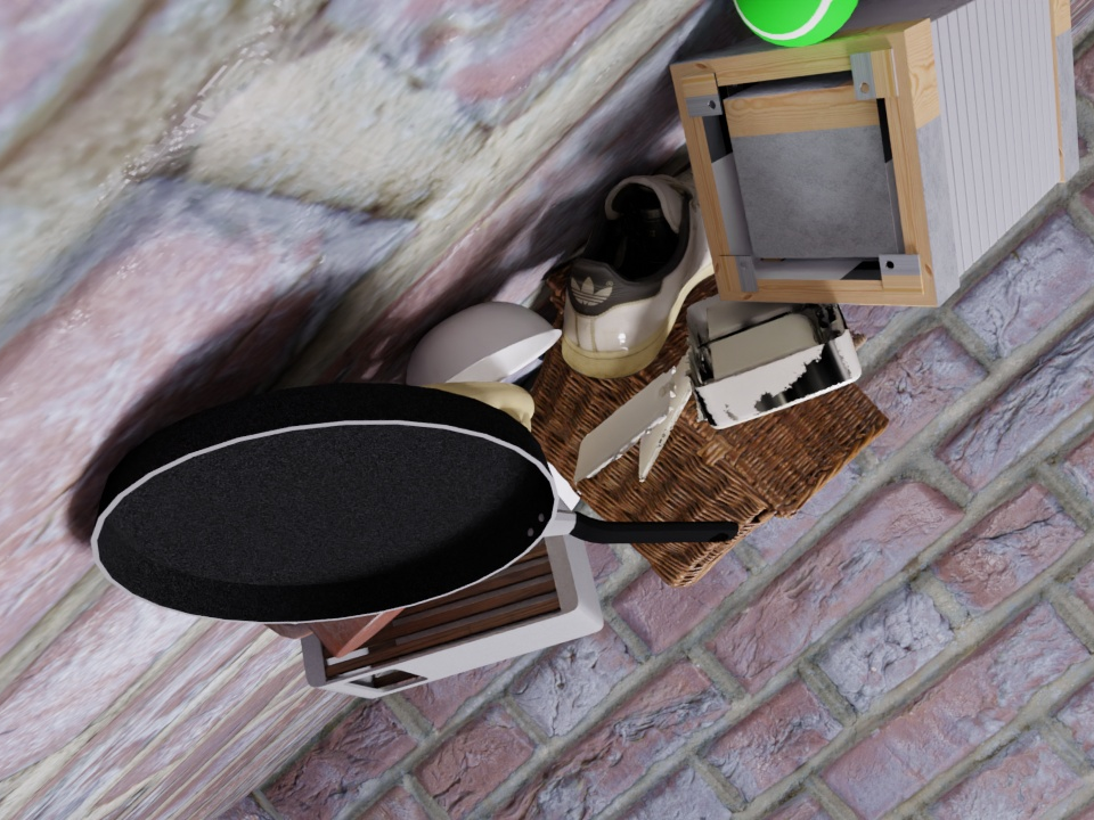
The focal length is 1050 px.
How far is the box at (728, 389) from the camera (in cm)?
64.7
